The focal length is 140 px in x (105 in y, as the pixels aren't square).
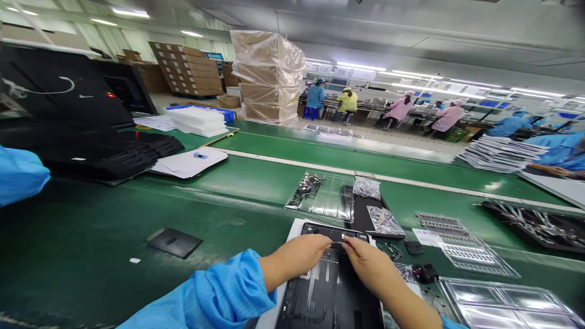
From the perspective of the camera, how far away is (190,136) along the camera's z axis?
90.9cm

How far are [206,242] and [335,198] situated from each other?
0.404 metres

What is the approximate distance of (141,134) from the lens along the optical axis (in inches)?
39.42

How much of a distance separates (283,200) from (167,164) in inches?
20.20

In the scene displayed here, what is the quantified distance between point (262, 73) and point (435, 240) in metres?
1.478

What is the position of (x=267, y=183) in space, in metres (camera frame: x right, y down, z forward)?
(-0.099, 0.103, 0.601)

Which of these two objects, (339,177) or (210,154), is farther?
(210,154)

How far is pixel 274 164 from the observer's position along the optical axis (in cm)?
73.1

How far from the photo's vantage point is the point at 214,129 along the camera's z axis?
3.021 ft

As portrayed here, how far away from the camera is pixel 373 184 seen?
1.950 feet

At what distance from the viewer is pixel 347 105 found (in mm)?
3464

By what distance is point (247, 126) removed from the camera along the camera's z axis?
1.424 meters

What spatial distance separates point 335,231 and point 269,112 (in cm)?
127.4

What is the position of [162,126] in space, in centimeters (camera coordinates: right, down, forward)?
(-79.4, -31.4, 98.5)

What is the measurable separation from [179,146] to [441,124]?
17.789 ft

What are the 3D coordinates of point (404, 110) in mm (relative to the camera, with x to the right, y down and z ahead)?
(2876, -1838, 3344)

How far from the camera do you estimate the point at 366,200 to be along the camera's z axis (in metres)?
0.523

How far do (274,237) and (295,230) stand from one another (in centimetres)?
8.6

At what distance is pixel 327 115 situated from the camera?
4610mm
